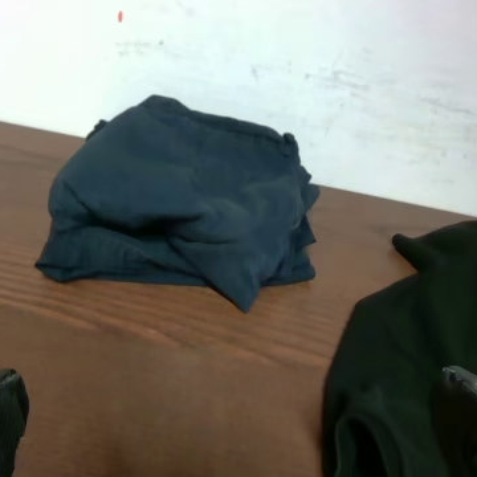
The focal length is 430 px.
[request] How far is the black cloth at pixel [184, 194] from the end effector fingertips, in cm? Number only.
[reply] 26.3
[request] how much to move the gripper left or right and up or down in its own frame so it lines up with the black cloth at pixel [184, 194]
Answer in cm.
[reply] left: 3.7, down: 4.8
